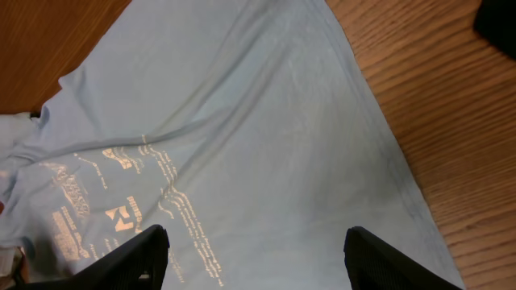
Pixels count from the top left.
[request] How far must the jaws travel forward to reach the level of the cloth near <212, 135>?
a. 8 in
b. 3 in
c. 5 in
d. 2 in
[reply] a.
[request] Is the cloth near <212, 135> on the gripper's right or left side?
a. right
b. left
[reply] b.
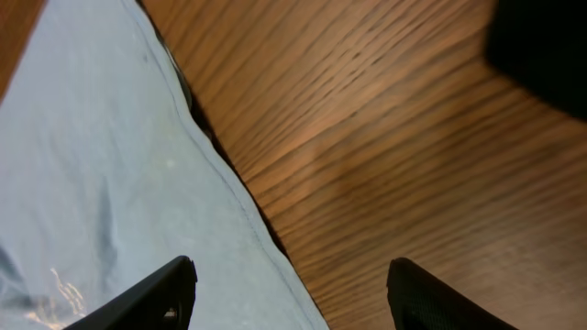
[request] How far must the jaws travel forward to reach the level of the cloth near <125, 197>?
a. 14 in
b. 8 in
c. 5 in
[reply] c.
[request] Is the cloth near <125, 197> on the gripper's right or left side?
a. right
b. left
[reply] b.
